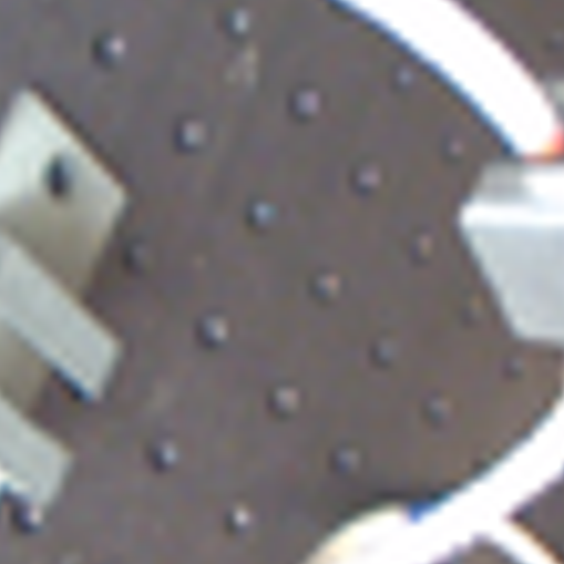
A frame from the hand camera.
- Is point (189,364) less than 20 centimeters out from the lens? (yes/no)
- no
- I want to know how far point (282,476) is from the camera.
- It's 27.2 centimeters away.
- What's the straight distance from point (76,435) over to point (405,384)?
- They're about 10.1 centimeters apart.
